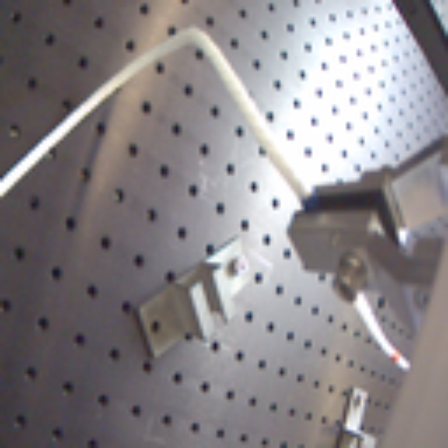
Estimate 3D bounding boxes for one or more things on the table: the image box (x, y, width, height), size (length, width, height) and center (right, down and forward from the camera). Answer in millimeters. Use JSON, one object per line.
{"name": "metal bracket", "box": [136, 238, 112, 119], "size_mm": [88, 32, 29], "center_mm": [-13, 39, 251]}

